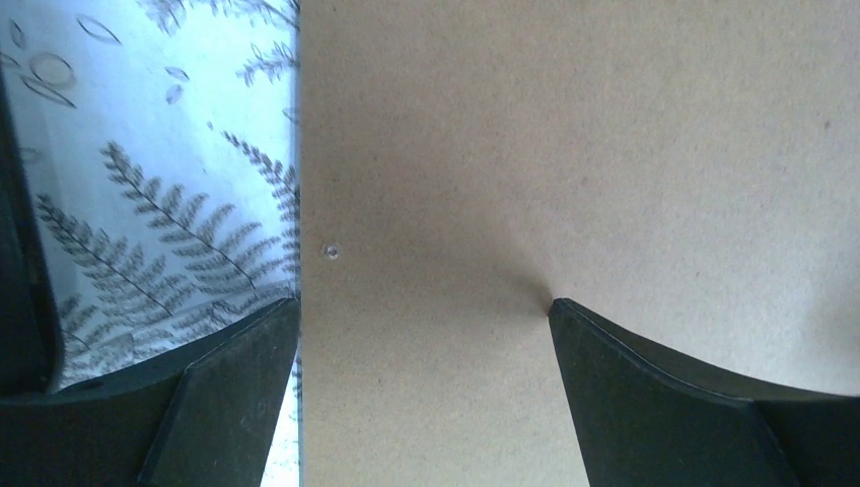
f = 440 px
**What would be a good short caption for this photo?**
Two dark gripper fingers hover over a plain flat panel beside a fern-patterned surface.

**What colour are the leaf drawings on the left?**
Dark grey

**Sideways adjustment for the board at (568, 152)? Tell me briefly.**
51 mm right.

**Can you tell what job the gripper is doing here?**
Not clear; no object is visibly held

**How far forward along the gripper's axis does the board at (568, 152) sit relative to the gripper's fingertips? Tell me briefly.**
Approximately 46 mm.

